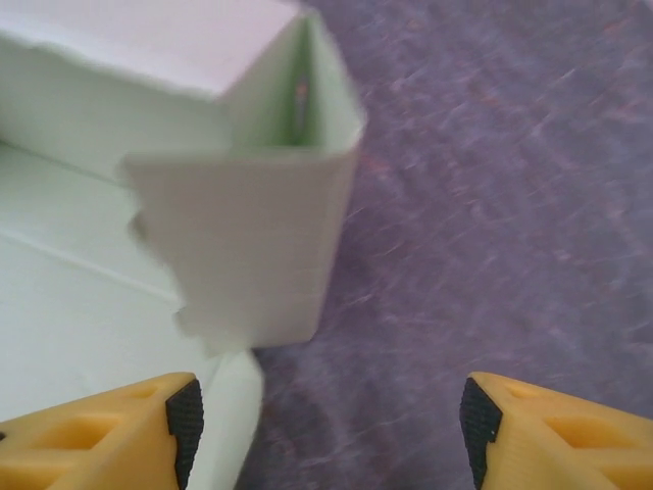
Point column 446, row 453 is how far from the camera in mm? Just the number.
146
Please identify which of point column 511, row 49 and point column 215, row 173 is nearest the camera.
point column 215, row 173
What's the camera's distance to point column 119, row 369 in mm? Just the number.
146
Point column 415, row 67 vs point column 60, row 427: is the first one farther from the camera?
Yes.
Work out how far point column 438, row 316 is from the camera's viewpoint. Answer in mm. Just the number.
167
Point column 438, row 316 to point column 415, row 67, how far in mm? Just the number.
145
